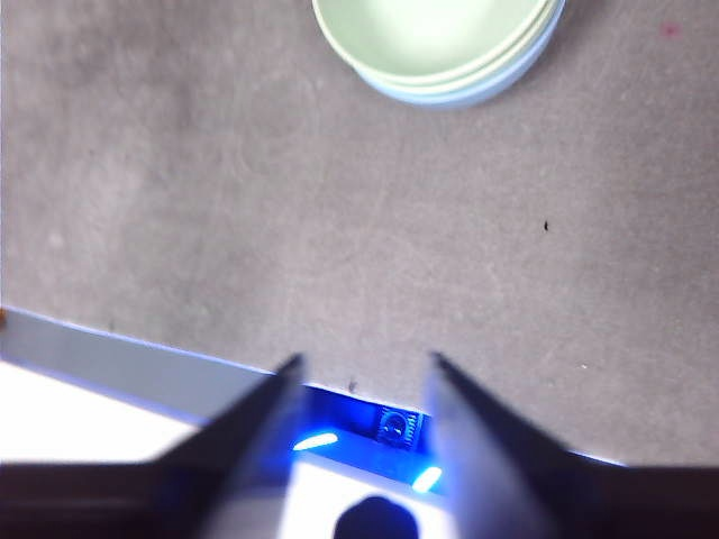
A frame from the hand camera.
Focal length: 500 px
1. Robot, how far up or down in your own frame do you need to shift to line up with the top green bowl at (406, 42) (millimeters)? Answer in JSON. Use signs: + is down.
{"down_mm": -90}
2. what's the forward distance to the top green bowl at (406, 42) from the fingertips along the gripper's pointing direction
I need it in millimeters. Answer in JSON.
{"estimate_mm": 273}
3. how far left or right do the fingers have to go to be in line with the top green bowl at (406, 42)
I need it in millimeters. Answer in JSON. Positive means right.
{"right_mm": 25}
